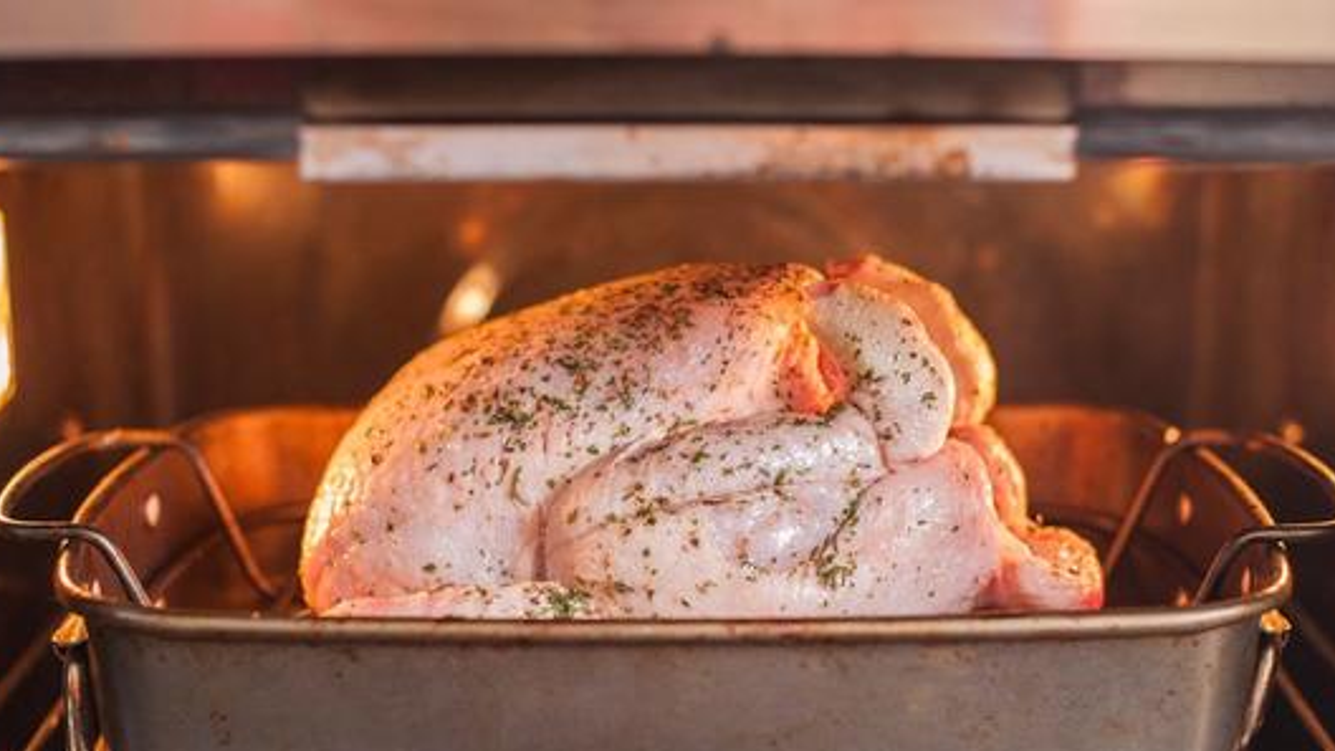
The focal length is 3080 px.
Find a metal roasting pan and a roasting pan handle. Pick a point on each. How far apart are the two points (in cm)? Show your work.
Metal roasting pan: at (663, 689), depth ≈ 98.1 cm
Roasting pan handle: at (99, 537), depth ≈ 103.1 cm
Difference across the image ≈ 19.5 cm
Depth difference = 103.1 − 98.1 = 5.0 cm
Total distance = √(difference across the image² + depth difference²) = √(19.5² + 5.0²) = 20.1 cm
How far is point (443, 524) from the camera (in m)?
1.074
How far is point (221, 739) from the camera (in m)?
0.999
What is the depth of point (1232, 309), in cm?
129.5
